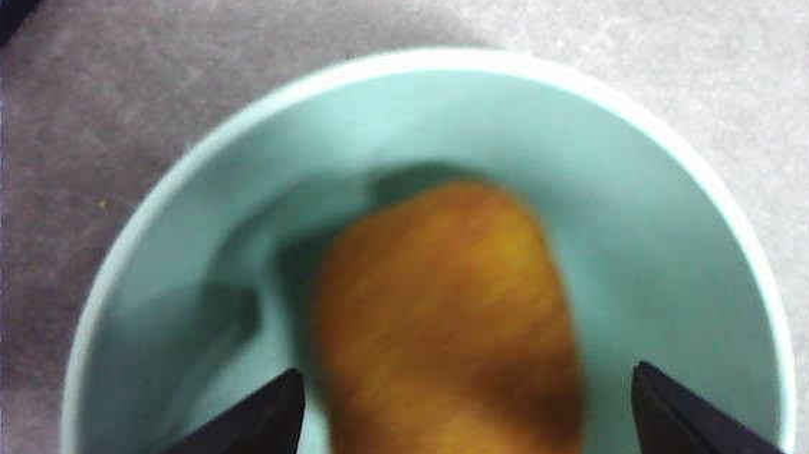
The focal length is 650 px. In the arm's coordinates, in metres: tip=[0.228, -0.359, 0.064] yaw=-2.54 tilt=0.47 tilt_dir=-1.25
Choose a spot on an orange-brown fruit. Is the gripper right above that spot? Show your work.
Orange-brown fruit: pixel (444, 357)
Where the gripper would land: (475, 384)
Gap right in the picture ≈ -0.007 m
Gap up in the picture ≈ 0.006 m
Picture right, in the arm's axes = (cos(yaw), sin(yaw)) = (cos(-2.54), sin(-2.54)) = (-0.824, -0.566)
Picture up, in the arm's axes = (-sin(yaw), cos(yaw)) = (0.566, -0.824)
Move = gap right × picture right + gap up × picture up = -0.007 × (-0.824, -0.566) + 0.006 × (0.566, -0.824) = (0.009, -0.001) m
Goal = tip + move = (0.228, -0.359) + (0.009, -0.001) = (0.237, -0.360) m
Length of the move = √(0.009² + (-0.001)²) = 0.009 m
Lined up (within 0.02 m)? 0.009 < 0.02, so yes
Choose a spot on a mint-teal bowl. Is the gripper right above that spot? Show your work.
Mint-teal bowl: pixel (690, 211)
Where the gripper would land: (475, 384)
Gap right in the picture ≈ 0.039 m
Gap up in the picture ≈ 0.032 m
Picture right, in the arm's axes = (cos(yaw), sin(yaw)) = (cos(-2.54), sin(-2.54)) = (-0.824, -0.566)
Picture up, in the arm's axes = (-sin(yaw), cos(yaw)) = (0.566, -0.824)
Move = gap right × picture right + gap up × picture up = 0.039 × (-0.824, -0.566) + 0.032 × (0.566, -0.824) = (-0.014, -0.048) m
Goal = tip + move = (0.228, -0.359) + (-0.014, -0.048) = (0.214, -0.407) m
Length of the move = √((-0.014)² + (-0.048)²) = 0.050 m
Lined up (within 0.02 m)? 0.050 ≥ 0.02, so no
